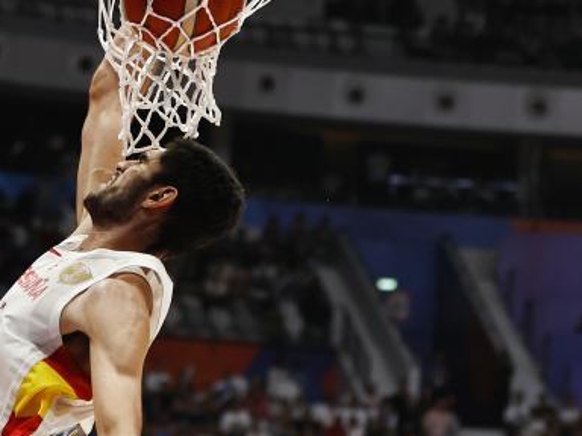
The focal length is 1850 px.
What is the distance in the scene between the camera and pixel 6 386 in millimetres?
4457

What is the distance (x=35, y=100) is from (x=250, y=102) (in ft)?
13.8

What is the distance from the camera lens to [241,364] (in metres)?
29.4

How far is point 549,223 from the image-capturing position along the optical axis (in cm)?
3319

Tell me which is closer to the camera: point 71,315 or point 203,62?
point 71,315

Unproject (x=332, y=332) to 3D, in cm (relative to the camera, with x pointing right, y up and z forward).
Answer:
(68, -188, 3042)

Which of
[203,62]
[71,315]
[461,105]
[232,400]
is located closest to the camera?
[71,315]

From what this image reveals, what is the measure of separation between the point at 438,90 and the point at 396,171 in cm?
274

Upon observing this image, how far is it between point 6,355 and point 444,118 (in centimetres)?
2861

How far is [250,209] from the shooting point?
32107 millimetres

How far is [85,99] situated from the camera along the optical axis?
1256 inches

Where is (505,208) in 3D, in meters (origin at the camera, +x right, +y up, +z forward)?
(3.82, 0.17, 33.17)

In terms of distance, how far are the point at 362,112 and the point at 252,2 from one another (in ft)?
87.8

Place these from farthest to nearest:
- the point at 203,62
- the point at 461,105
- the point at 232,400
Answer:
1. the point at 461,105
2. the point at 232,400
3. the point at 203,62

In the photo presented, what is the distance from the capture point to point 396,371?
31360 mm

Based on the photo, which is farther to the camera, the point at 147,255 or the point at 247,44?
the point at 247,44

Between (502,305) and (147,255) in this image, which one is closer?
(147,255)

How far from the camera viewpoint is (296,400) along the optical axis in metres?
28.4

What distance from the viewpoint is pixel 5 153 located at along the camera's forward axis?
32768mm

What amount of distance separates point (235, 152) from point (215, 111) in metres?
28.4

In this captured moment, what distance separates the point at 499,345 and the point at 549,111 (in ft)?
14.5

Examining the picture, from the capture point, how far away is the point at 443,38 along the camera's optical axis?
3385cm

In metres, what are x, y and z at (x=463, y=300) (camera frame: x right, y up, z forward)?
(3.00, -1.44, 32.38)
